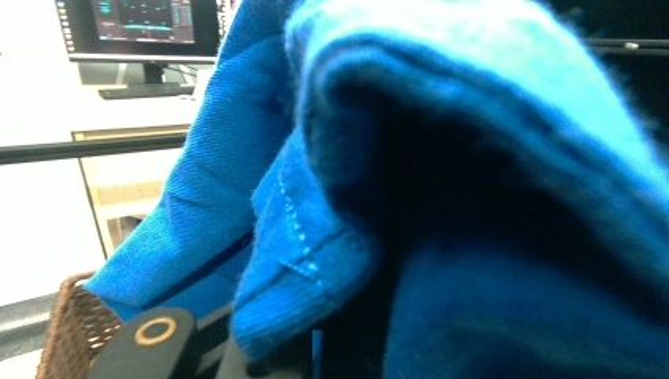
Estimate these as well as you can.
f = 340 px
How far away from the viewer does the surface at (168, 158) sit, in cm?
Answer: Looks like 134.4 cm.
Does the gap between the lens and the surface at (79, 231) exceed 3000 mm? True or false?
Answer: False
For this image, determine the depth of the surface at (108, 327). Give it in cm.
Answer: About 41.7 cm.
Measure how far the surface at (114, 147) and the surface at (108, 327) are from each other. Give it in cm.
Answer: Around 77.5 cm.
